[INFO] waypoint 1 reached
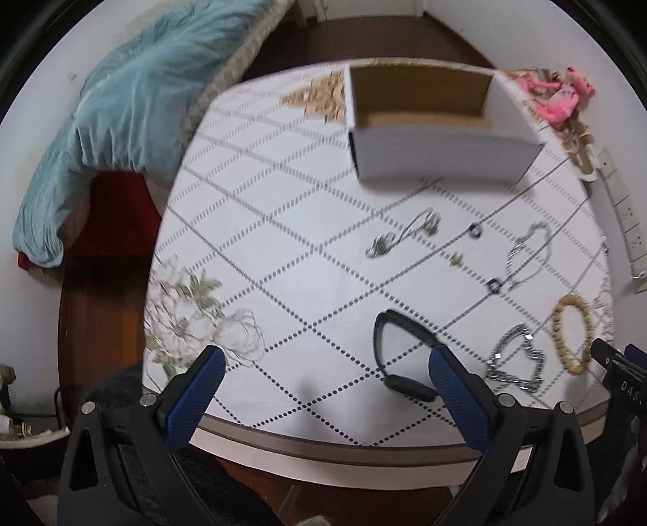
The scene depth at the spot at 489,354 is 16.7 cm.
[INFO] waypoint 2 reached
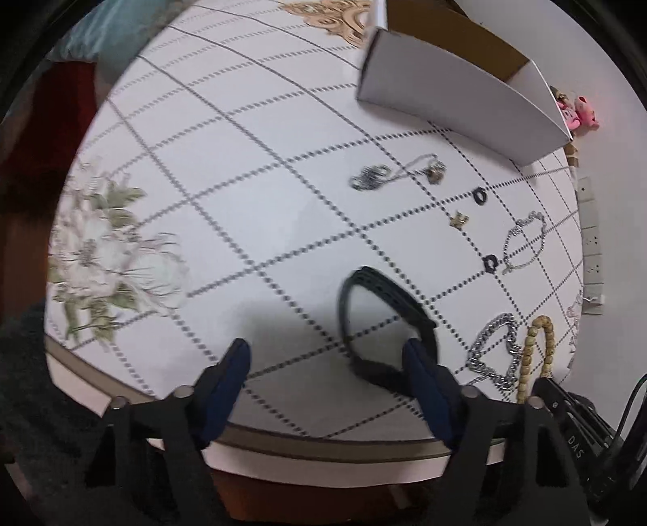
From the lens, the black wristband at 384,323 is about 14.5 cm away.
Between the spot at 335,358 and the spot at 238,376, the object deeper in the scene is the spot at 335,358.
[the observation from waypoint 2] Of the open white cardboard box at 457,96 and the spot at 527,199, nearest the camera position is the open white cardboard box at 457,96.
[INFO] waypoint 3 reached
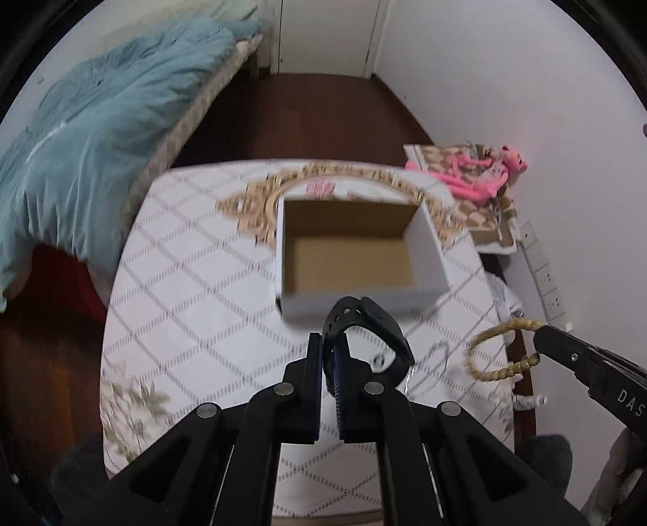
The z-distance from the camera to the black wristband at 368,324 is 12.8 cm.
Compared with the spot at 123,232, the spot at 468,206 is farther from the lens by 43.8 cm.
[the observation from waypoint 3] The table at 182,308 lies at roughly 26.8 cm from the camera.
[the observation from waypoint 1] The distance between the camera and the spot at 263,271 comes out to 22.5 cm.
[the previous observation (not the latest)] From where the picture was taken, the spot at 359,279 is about 14.4 cm away.
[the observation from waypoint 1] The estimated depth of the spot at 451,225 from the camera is 20.2 cm.
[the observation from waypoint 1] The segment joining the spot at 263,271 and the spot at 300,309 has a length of 5.1 cm.
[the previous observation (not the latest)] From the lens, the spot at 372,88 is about 13.8 cm away.
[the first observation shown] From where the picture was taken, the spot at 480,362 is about 16.7 cm away.
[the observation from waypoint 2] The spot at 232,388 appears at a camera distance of 8.6 cm.
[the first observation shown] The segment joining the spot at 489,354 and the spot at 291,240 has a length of 20.4 cm.
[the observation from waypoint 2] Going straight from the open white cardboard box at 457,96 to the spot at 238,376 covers 21.4 cm.
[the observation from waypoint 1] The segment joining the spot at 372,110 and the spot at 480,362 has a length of 29.4 cm.
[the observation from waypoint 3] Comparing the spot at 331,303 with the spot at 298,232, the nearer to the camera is the spot at 331,303.
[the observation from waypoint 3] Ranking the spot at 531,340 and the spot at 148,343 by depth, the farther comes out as the spot at 531,340.
